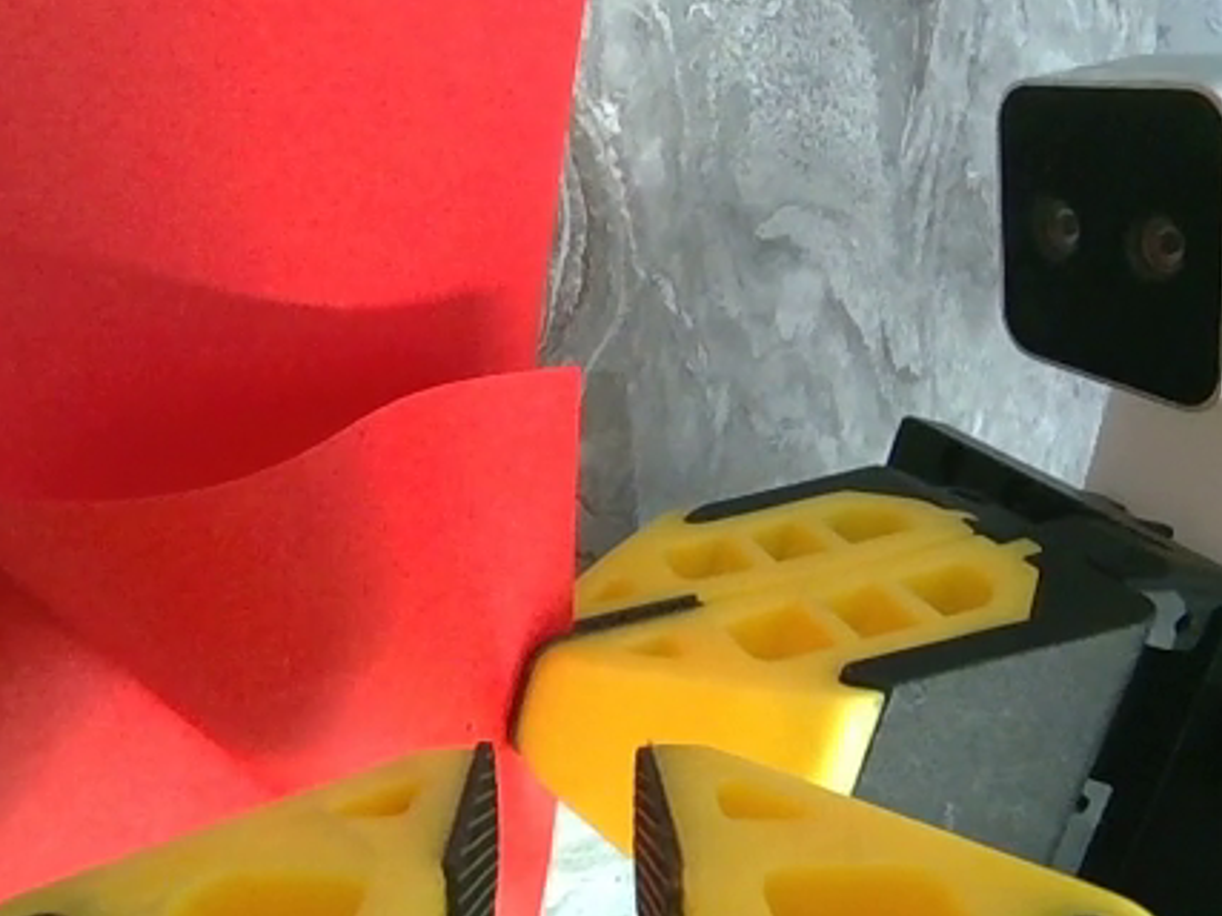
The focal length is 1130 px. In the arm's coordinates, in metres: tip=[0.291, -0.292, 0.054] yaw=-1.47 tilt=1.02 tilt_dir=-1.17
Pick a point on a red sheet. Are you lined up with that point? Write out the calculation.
Red sheet: pixel (118, 447)
Spot straight below the gripper: (274, 702)
Error right in the image ≈ -0.012 m
Error up in the image ≈ 0.027 m
Image right, in the arm's axes = (cos(yaw), sin(yaw)) = (cos(-1.47), sin(-1.47)) = (0.101, -0.995)
Image up, in the arm's axes = (-sin(yaw), cos(yaw)) = (0.995, 0.101)
Move = error right × image right + error up × image up = -0.012 × (0.101, -0.995) + 0.027 × (0.995, 0.101) = (0.026, 0.015) m
Target = tip + move = (0.291, -0.292) + (0.026, 0.015) = (0.317, -0.277) m
Length of the move = √(0.026² + 0.015²) = 0.030 m
Lined up (within 0.02 m)? 0.030 ≥ 0.02, so no
